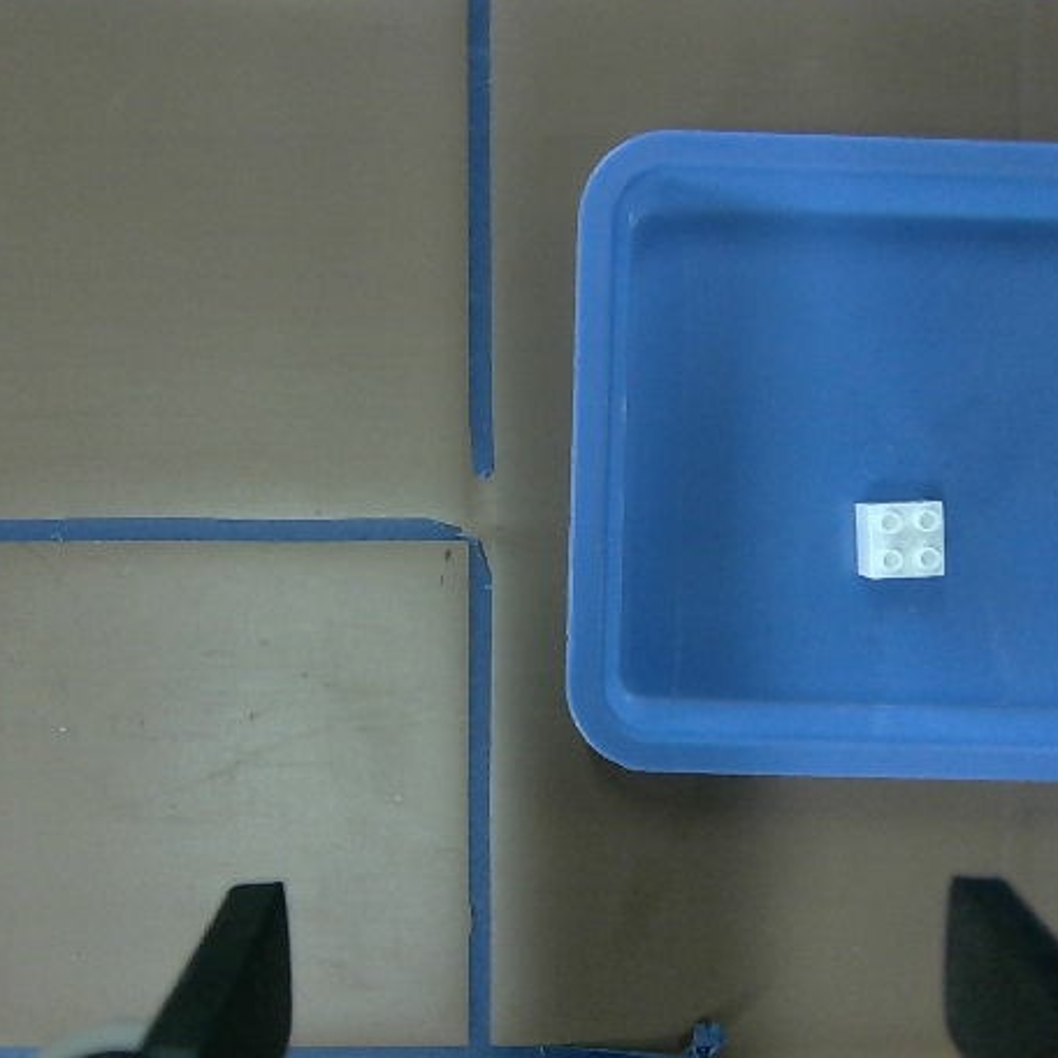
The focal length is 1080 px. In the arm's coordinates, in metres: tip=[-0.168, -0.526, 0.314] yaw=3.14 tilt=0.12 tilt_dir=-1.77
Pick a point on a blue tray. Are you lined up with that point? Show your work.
Blue tray: at (829, 325)
Where the gripper would land: (557, 635)
Offset right in the picture ≈ 0.124 m
Offset up in the picture ≈ 0.135 m
Picture right, in the arm's axes = (cos(yaw), sin(yaw)) = (cos(3.14), sin(3.14)) = (-1.000, 0.002)
Picture up, in the arm's axes = (-sin(yaw), cos(yaw)) = (-0.002, -1.000)
Move = offset right × picture right + offset up × picture up = 0.124 × (-1.000, 0.002) + 0.135 × (-0.002, -1.000) = (-0.124, -0.135) m
Target = tip + move = (-0.168, -0.526) + (-0.124, -0.135) = (-0.292, -0.661) m
Distance to move = √((-0.124)² + (-0.135)²) = 0.183 m
Lined up (within 0.02 m)? 0.183 ≥ 0.02, so no
